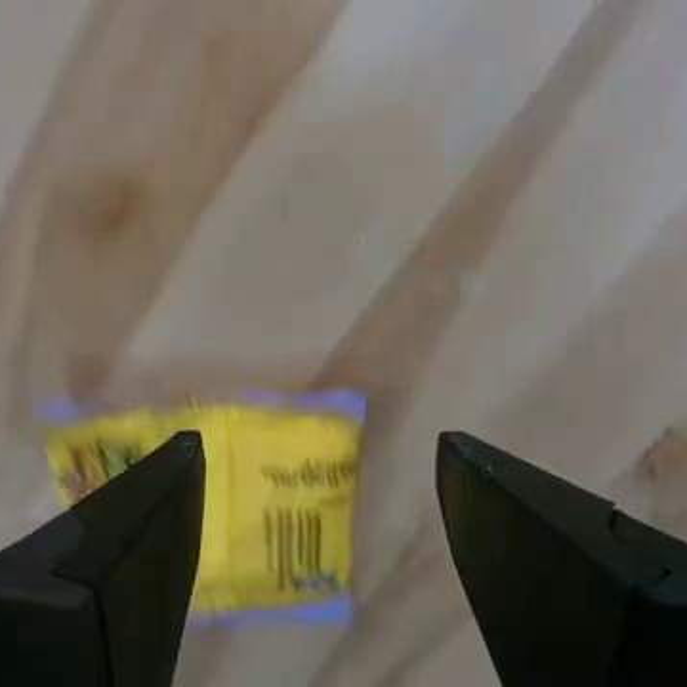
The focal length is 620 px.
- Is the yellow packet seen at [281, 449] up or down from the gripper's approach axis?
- Shift down.
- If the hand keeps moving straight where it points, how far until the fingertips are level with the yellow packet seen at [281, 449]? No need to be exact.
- It's 0.04 metres.
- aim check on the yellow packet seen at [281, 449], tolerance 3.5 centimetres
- yes
